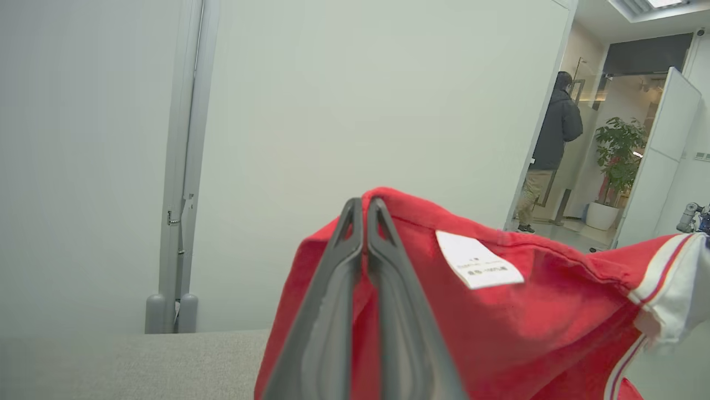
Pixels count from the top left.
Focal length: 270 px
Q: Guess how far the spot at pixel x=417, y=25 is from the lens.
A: ~663 mm
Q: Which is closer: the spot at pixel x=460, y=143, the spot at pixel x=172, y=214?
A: the spot at pixel x=172, y=214
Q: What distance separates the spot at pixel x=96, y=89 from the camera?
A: ~480 mm
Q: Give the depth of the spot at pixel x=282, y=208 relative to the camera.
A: ~666 mm
